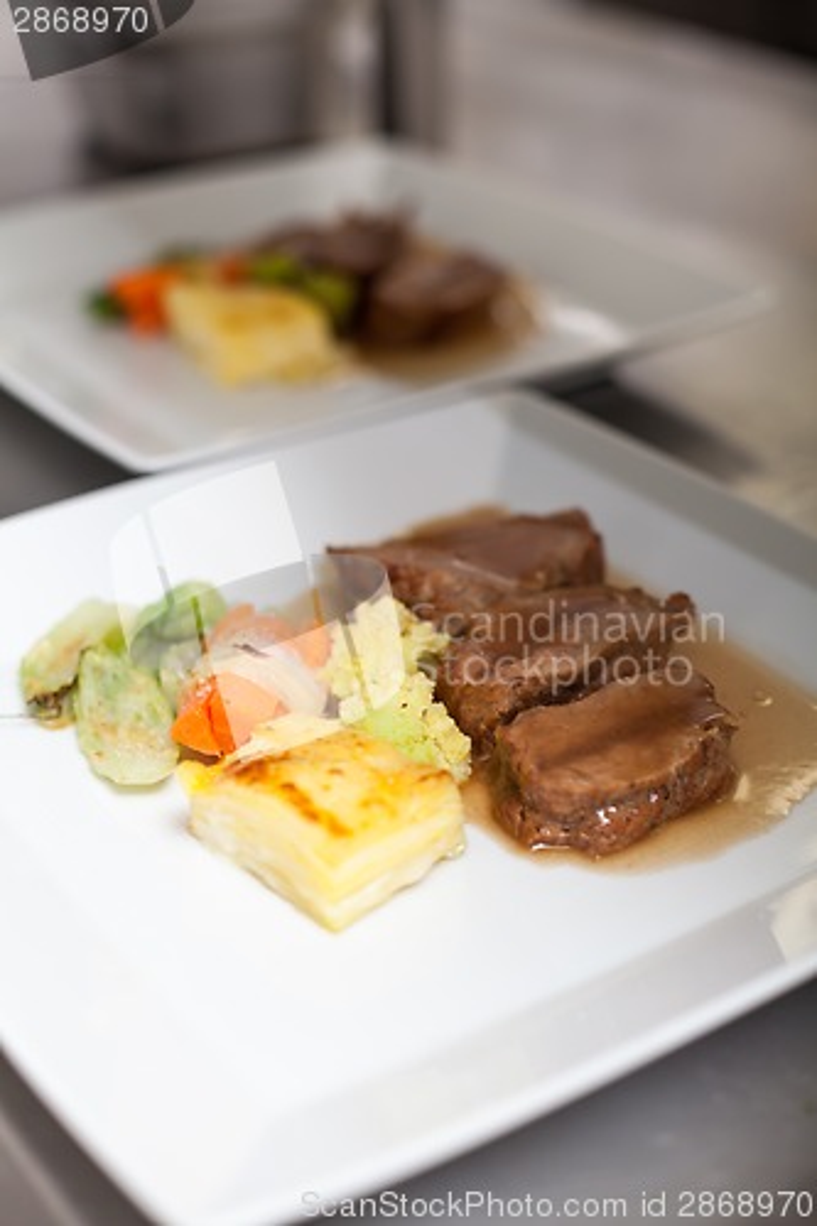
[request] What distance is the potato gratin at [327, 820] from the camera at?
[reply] 60.1 centimeters
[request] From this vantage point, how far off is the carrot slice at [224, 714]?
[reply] 65.9 centimeters
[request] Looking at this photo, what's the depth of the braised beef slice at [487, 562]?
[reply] 72.1 centimeters
